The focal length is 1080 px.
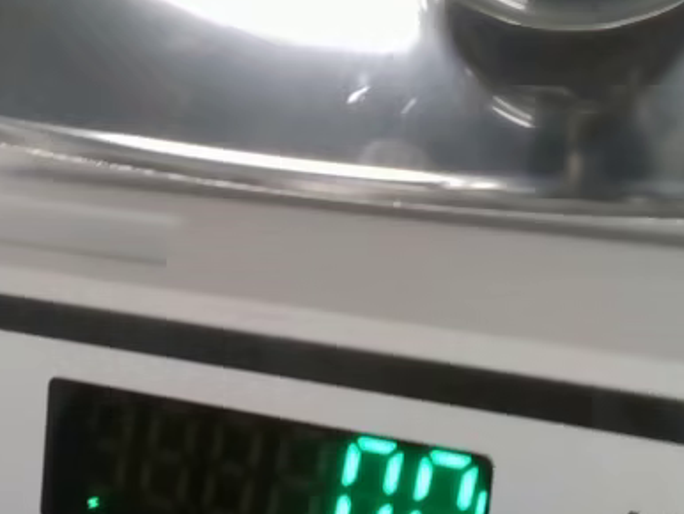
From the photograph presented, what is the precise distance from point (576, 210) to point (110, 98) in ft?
0.249

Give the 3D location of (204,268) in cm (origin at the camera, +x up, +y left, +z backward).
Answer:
(-0.2, 2.3, -17.8)

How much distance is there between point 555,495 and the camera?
16.1 cm

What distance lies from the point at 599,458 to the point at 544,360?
0.016 metres

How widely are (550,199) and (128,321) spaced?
7.2 cm

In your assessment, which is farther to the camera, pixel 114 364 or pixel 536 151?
pixel 114 364

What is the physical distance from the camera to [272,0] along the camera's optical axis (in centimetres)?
18.0

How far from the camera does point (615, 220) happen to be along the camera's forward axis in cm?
16.4

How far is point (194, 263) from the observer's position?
179 millimetres

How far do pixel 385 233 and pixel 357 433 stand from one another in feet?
0.105

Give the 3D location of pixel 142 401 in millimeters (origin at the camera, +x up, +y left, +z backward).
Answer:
(-24, 34, -181)

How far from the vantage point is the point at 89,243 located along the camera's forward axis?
18.4cm

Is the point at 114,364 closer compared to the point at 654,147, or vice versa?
the point at 654,147

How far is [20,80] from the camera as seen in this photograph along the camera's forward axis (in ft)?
0.587

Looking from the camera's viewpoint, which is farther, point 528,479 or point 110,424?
point 110,424

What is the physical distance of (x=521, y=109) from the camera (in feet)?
0.533

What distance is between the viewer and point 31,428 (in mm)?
187

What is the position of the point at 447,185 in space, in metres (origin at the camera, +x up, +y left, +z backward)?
(0.010, -0.015, -0.159)

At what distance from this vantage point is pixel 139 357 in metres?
0.180

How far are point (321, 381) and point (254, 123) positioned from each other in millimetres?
42
